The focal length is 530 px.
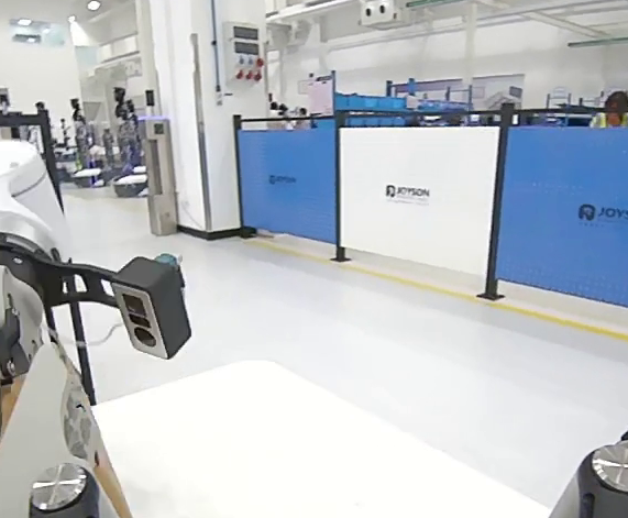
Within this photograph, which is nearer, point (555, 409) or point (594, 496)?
point (594, 496)

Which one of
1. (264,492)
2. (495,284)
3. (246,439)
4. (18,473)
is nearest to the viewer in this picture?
(18,473)

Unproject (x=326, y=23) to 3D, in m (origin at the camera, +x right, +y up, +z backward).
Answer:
(0.067, 2.487, -5.993)

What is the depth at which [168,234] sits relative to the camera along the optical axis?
15.284 feet

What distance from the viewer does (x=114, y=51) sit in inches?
221.49

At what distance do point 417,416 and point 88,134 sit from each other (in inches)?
187.02

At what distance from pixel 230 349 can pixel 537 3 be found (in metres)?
4.926

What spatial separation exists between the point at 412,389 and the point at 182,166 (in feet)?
10.134

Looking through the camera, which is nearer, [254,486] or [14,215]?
[14,215]

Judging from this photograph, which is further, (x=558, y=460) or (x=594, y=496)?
(x=558, y=460)

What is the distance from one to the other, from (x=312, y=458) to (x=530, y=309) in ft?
8.430

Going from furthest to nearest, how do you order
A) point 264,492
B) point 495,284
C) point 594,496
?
point 495,284 > point 264,492 > point 594,496

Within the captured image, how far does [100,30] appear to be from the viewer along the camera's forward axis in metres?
5.724

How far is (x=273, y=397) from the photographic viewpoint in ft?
2.360

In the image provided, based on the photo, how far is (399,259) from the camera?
11.804 ft

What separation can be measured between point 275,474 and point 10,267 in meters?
0.329

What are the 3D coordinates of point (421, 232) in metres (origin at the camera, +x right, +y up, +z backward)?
(0.615, 0.139, -3.291)

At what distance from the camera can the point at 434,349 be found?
2387 mm

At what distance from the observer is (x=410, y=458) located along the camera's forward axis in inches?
22.39

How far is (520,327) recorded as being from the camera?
2.605 metres

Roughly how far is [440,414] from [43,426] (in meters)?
1.873

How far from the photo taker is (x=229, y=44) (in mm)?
4260

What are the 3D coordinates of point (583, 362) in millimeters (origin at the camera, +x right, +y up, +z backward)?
(1147, -460, -2202)
